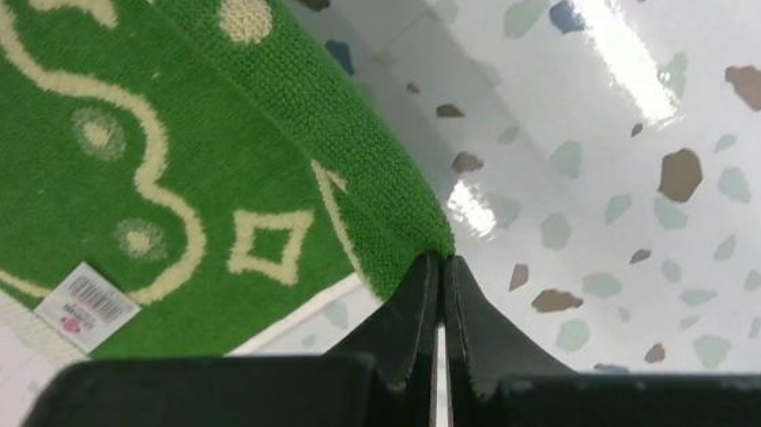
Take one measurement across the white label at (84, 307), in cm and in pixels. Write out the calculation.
Actual size ≈ 3.0 cm
Edges: (58, 286), (114, 332)
Size in pixels = √((114 − 58)² + (332 − 286)²) = 72 px
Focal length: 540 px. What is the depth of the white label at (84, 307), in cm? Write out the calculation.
Depth = focal length × actual size ÷ size in pixels = 540 × 3.0 ÷ 72 = 22.5 cm
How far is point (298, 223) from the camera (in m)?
0.205
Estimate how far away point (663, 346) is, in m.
0.230
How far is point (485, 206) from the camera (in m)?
0.206
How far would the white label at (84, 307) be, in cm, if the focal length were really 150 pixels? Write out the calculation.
Depth = focal length × actual size ÷ size in pixels = 150 × 3.0 ÷ 72 = 6.2 cm
